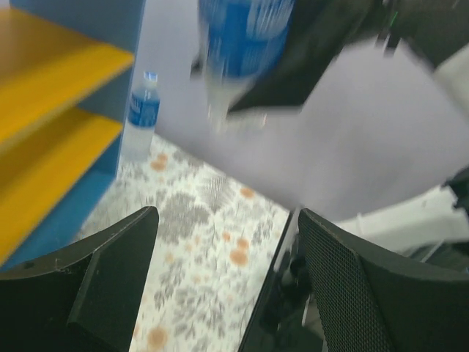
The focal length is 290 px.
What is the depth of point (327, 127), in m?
0.676
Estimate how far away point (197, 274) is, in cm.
52.0
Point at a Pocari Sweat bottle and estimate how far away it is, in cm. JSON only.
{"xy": [143, 108], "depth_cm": 61.3}
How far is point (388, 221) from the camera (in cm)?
41.5
